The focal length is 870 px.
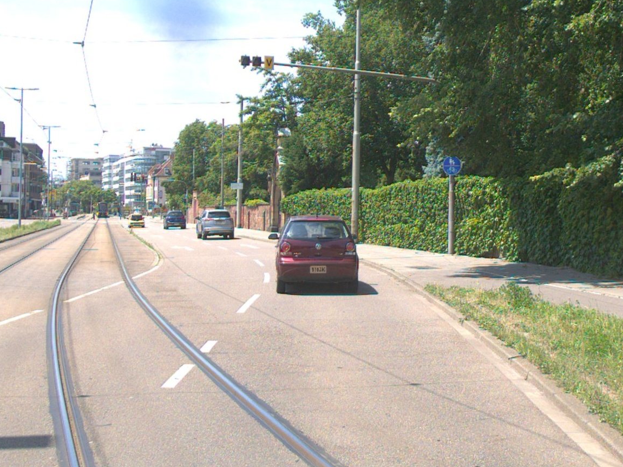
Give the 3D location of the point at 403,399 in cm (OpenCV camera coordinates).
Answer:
(80, 137, 762)

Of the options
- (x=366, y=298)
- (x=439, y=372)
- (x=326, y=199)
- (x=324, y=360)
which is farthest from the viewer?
(x=326, y=199)

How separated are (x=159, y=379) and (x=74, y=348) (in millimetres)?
2357

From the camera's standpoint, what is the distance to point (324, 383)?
27.2 ft

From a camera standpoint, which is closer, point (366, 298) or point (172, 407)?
point (172, 407)

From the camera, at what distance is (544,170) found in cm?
1940

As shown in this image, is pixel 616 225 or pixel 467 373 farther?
pixel 616 225

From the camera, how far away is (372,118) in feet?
176

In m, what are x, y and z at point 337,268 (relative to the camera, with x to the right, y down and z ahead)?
(0.48, 0.61, 16.17)

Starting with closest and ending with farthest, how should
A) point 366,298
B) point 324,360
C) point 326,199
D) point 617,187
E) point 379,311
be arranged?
1. point 324,360
2. point 379,311
3. point 366,298
4. point 617,187
5. point 326,199

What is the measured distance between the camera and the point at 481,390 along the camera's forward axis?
7.87 metres

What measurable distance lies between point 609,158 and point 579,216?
3821mm

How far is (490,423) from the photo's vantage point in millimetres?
6727

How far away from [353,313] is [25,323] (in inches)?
194

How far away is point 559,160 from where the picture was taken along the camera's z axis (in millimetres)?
19507

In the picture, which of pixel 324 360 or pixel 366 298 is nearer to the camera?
pixel 324 360

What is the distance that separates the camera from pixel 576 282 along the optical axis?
1778cm

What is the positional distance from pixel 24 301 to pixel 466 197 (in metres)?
15.4

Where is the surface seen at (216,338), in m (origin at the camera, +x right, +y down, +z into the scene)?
(-1.22, 1.29, 11.34)

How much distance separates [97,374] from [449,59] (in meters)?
13.9

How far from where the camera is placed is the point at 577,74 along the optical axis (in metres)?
22.6

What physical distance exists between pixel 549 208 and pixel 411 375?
1469 centimetres

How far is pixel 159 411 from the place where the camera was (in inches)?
282
